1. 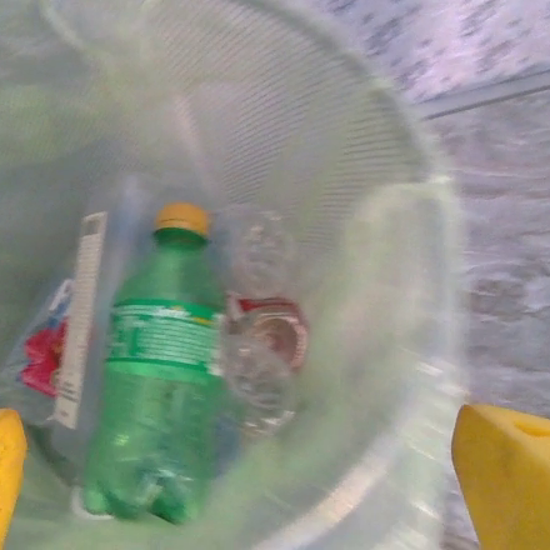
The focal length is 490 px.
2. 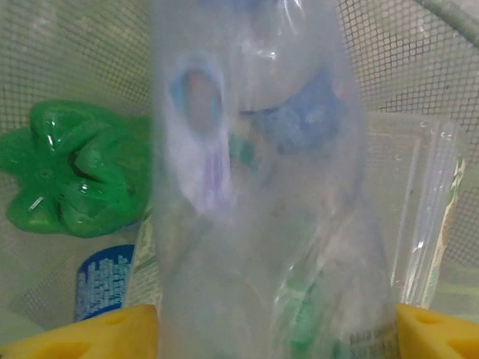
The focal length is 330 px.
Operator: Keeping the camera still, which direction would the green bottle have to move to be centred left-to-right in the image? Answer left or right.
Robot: Right.
